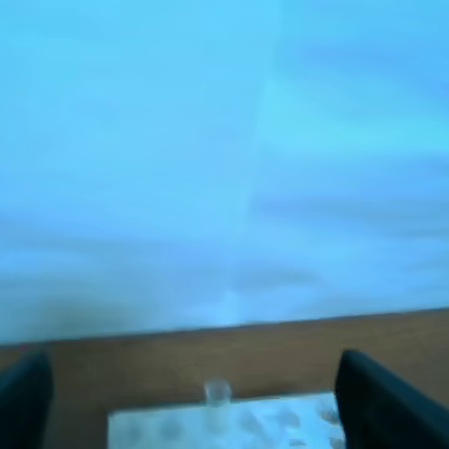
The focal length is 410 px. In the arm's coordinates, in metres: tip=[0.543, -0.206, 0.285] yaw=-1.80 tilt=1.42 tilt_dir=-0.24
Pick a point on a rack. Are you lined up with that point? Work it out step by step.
Rack: pixel (231, 428)
Going straight down, the gripper lands: below the image
Offset right in the image ≈ 0.035 m
Offset up in the image ≈ 0.096 m
Image right, in the arm's axes = (cos(yaw), sin(yaw)) = (cos(-1.80), sin(-1.80)) = (-0.227, -0.974)
Image up, in the arm's axes = (-sin(yaw), cos(yaw)) = (0.974, -0.227)
Move = offset right · image right + offset up · image up = 0.035 · (-0.227, -0.974) + 0.096 · (0.974, -0.227) = (0.086, -0.056) m
Goal = tip + move = (0.543, -0.206) + (0.086, -0.056) = (0.629, -0.262) m
Length of the move = √(0.086² + (-0.056)²) = 0.103 m
Lined up (within 0.02 m)? 0.103 ≥ 0.02, so no
